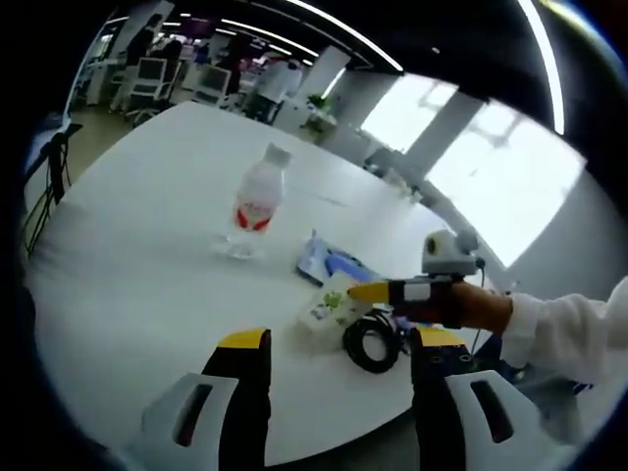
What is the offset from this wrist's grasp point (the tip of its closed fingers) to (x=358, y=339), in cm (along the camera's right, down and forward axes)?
(4.1, 10.0, 17.6)

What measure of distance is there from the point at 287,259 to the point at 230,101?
8.791 feet

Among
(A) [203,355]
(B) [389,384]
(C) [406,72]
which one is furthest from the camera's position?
(C) [406,72]

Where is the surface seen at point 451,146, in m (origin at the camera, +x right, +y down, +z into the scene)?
(1.682, -1.372, 2.405)

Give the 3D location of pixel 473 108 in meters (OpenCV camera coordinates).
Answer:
(2.058, -1.984, 2.077)

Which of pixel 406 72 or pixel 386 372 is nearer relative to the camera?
pixel 386 372

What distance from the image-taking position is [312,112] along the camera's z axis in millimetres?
2697

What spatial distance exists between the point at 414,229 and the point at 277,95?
2.395 meters

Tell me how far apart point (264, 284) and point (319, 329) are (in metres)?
0.108

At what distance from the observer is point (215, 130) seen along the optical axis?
22.03 inches

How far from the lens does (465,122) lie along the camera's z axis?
2207 mm

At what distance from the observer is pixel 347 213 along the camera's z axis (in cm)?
63.5

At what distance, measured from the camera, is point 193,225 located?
0.280 meters

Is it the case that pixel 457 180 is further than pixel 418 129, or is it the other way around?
pixel 418 129

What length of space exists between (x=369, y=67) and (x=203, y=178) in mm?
5914

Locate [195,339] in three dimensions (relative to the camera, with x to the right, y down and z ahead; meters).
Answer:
(-0.154, 0.107, 0.176)

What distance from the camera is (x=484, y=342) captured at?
1.860ft

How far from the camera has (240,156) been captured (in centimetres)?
52.3

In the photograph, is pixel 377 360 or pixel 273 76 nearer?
pixel 377 360

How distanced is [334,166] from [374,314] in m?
0.776

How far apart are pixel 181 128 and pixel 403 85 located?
173.21 inches

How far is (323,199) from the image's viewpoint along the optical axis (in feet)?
1.994

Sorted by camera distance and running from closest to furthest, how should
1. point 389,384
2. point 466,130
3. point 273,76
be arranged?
point 389,384, point 273,76, point 466,130

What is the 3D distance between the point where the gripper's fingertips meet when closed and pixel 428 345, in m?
0.063

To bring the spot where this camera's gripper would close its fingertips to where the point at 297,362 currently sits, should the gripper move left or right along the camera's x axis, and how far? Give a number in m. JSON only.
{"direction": "left", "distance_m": 0.044}

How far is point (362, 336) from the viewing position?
0.309 metres

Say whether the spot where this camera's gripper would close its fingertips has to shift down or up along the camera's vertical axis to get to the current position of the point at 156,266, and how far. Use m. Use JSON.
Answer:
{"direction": "up", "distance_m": 0.020}
